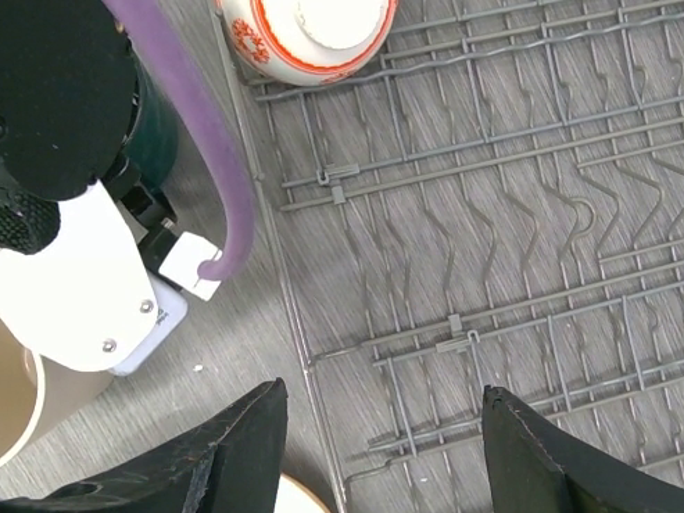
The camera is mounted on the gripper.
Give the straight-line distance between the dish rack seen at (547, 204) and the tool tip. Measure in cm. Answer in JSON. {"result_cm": 28.7}
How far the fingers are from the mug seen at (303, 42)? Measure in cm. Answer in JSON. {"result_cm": 23.2}
